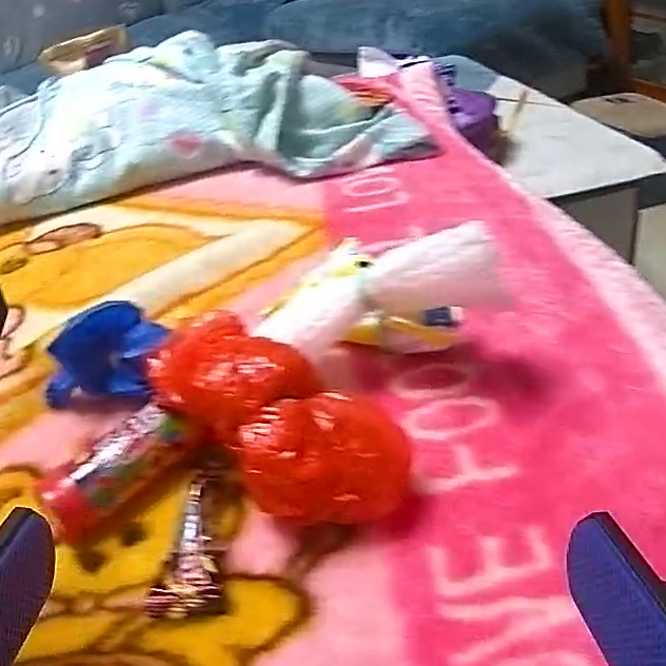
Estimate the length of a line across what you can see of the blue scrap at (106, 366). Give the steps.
True size ≈ 5.9 cm
Endpoints: (105, 404), (110, 301)
Size in the image = √((110 − 105)² + (404 − 301)²) = 103 px
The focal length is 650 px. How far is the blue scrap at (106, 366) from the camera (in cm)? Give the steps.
Distance = focal length × true size ÷ size in the image = 650 × 5.9 ÷ 103 = 37.2 cm
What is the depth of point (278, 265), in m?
0.459
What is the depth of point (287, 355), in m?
0.290
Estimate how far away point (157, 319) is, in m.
0.428
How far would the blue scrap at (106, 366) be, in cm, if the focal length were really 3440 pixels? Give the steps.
Distance = focal length × true size ÷ size in the image = 3440 × 5.9 ÷ 103 = 197.0 cm
